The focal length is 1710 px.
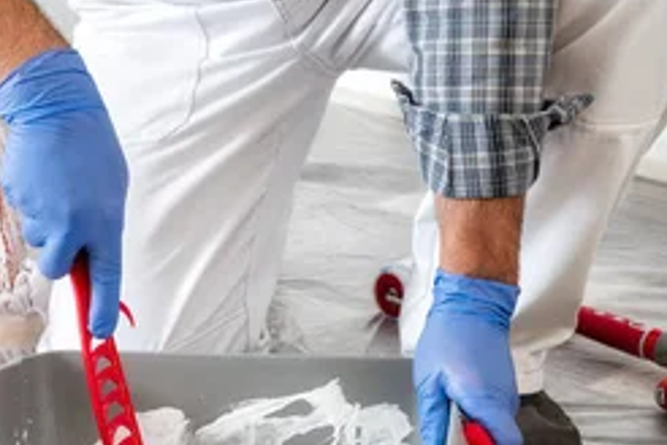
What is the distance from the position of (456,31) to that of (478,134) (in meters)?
0.08

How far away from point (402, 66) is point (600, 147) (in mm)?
216

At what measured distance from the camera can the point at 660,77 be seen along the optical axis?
1.42 meters

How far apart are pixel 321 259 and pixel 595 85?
28.1 inches

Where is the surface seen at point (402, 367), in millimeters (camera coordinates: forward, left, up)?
(1268, -51, -108)

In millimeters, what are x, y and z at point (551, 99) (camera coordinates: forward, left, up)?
(1391, -177, 100)

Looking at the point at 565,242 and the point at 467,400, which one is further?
the point at 565,242

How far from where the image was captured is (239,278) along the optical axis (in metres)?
1.61

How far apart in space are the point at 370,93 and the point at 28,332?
42.8 inches

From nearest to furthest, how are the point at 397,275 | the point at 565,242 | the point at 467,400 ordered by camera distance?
the point at 467,400, the point at 565,242, the point at 397,275

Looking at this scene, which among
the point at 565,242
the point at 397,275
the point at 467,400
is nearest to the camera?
the point at 467,400

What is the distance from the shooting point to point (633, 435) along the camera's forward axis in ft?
5.14

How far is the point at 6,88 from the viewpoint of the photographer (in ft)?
3.88

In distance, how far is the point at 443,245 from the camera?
128 centimetres

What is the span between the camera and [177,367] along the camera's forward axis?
1.28 m

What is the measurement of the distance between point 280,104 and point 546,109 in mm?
335

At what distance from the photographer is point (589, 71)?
4.62 ft

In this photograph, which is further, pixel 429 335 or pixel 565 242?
pixel 565 242

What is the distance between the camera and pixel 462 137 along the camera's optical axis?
1250mm

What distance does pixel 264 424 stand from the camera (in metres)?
1.30

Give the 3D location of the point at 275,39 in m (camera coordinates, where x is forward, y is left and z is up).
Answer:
(1.53, 0.05, 0.16)

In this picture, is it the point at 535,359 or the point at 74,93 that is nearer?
the point at 74,93

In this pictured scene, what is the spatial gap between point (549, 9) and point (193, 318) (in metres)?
0.49
